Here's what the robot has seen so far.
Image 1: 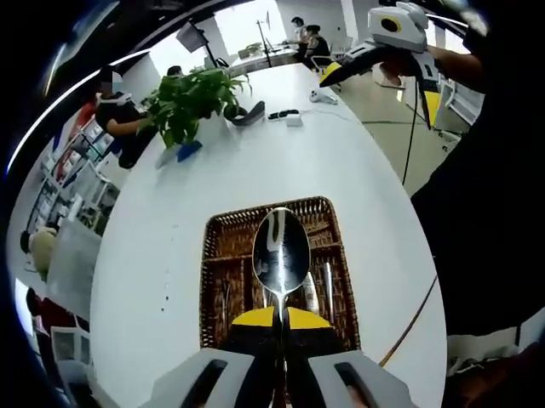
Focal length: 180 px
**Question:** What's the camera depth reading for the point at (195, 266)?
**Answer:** 14.3 inches

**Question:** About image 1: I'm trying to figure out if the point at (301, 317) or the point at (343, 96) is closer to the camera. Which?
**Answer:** The point at (301, 317)

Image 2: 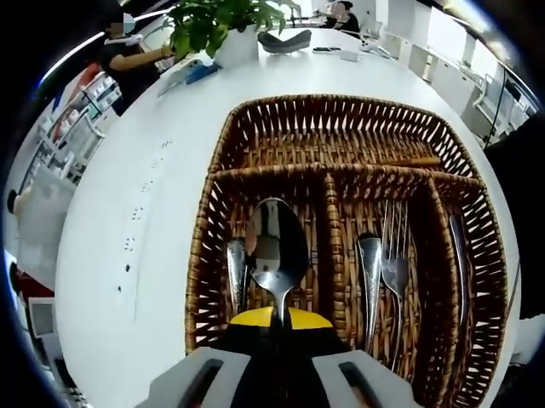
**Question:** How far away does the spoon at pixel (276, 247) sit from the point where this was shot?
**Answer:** 4.1 inches

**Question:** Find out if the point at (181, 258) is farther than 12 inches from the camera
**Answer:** No

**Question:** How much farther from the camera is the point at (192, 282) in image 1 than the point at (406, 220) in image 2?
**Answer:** 8.5 inches

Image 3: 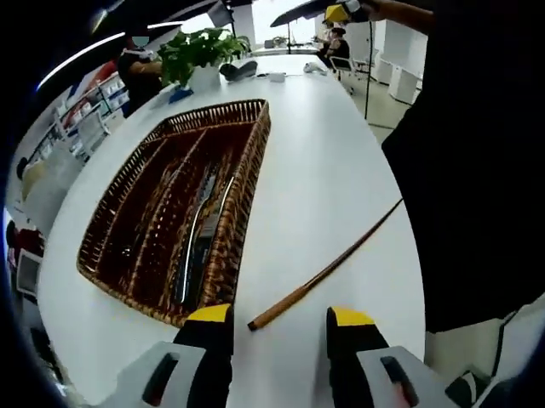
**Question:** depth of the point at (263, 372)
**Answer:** 4.4 inches

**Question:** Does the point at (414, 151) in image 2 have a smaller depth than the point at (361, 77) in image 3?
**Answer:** Yes

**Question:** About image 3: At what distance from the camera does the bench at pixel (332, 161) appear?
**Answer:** 9.5 inches

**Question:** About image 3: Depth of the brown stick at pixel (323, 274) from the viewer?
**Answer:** 6.1 inches

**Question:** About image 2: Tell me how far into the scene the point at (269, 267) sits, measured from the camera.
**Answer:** 4.1 inches

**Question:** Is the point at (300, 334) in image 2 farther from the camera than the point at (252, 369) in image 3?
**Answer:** No

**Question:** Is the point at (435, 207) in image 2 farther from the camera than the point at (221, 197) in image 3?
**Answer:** No

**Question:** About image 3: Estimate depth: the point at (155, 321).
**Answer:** 5.3 inches

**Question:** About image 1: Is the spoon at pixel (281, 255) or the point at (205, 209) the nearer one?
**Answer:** The spoon at pixel (281, 255)

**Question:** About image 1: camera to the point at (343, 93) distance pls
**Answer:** 82.1 inches

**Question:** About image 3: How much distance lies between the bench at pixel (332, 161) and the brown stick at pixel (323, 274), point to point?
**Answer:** 6.3 inches

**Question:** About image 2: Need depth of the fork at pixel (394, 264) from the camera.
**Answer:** 4.6 inches

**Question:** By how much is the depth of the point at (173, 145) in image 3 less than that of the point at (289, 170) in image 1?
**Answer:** 7.6 inches

